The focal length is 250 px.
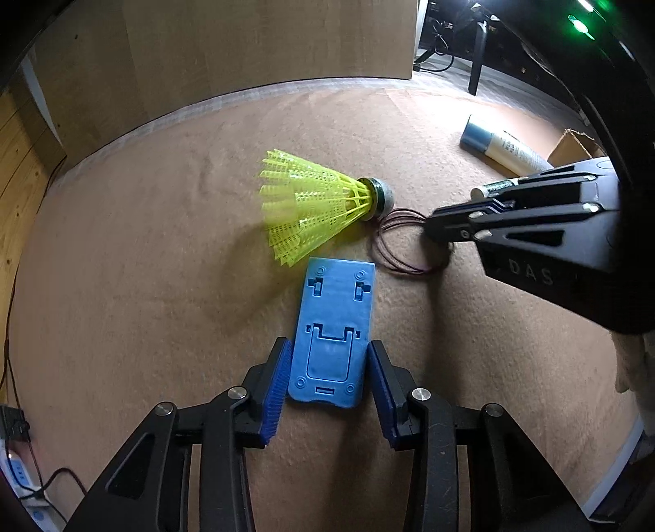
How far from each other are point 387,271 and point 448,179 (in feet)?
0.327

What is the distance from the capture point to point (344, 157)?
0.174 metres

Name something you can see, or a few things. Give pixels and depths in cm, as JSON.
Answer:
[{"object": "yellow shuttlecock", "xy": [310, 204], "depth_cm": 10.9}, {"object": "blue phone stand", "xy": [334, 319], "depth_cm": 11.8}]

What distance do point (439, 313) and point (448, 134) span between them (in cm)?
18.3

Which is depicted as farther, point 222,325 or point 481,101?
point 481,101

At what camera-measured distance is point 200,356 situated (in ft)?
0.381

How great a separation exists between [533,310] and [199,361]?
0.207 meters

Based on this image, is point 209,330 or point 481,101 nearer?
point 209,330

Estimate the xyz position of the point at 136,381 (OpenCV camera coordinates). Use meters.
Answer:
(-0.112, 0.060, 0.107)

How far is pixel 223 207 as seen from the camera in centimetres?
15.4

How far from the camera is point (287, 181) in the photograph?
10.0cm

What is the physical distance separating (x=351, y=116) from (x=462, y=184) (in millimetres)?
117

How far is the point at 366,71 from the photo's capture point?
257 millimetres

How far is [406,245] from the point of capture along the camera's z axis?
0.145 meters

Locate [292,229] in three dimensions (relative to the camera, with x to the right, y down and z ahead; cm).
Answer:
(-1.6, -2.2, 11.5)

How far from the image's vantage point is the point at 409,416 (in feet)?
0.230

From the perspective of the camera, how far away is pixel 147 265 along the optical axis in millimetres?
136

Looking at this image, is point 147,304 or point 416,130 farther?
point 416,130
